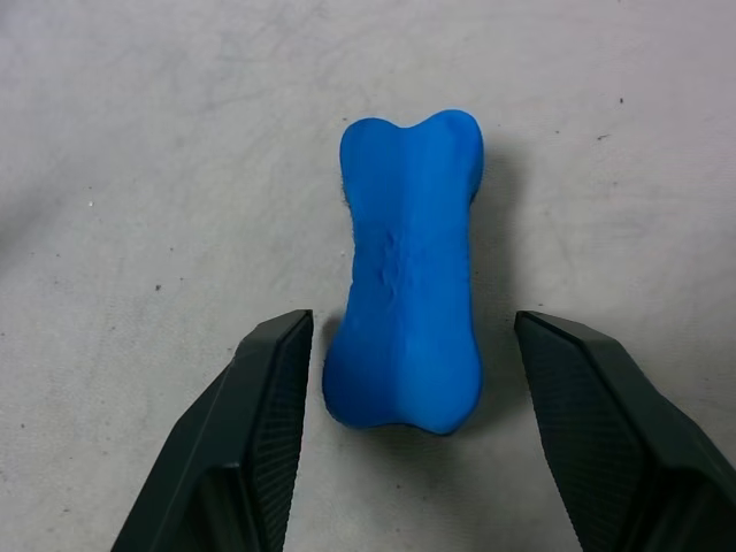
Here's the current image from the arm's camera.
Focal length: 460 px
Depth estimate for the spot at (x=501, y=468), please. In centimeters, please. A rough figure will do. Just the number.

10

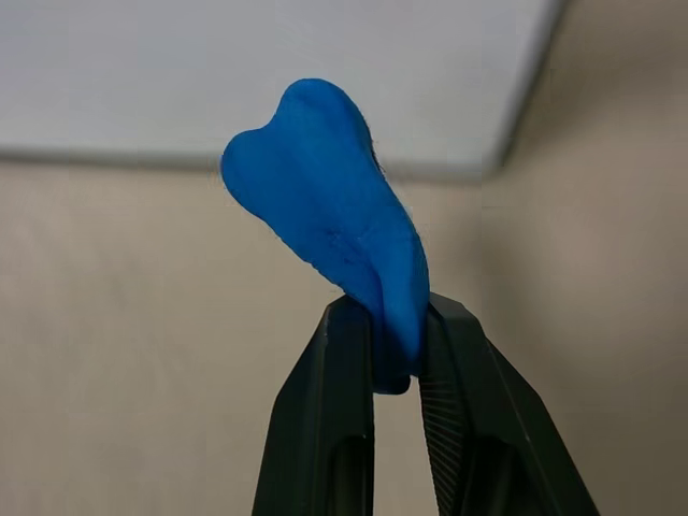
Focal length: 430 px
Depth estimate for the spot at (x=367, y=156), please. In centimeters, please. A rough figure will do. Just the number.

9

